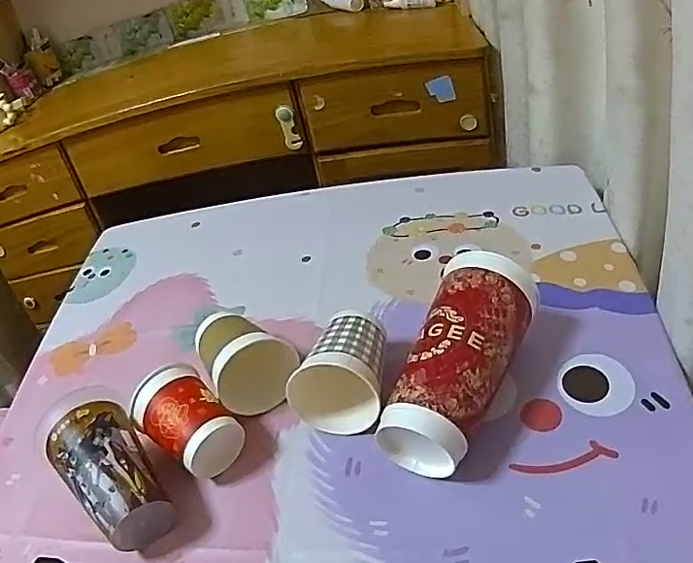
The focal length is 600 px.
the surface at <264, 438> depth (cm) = 51.1
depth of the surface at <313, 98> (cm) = 116.2
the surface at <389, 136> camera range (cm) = 119.9
